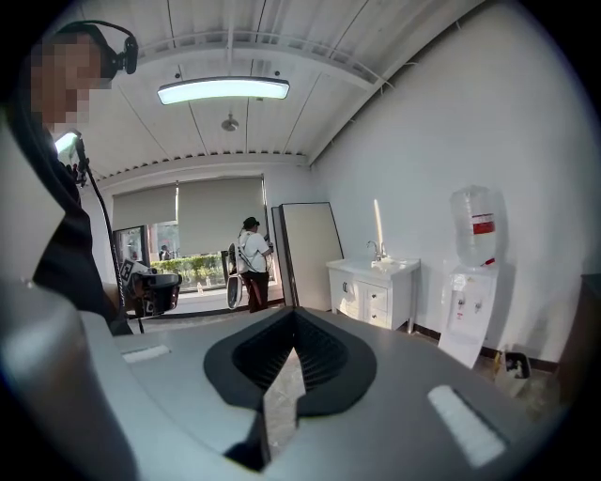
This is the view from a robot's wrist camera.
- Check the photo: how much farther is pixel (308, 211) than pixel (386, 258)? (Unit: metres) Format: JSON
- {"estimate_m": 0.89}
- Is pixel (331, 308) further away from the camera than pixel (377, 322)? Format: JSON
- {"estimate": true}
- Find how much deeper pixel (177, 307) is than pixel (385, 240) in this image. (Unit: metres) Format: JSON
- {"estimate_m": 0.44}
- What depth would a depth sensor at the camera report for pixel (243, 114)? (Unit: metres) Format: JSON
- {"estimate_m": 1.50}
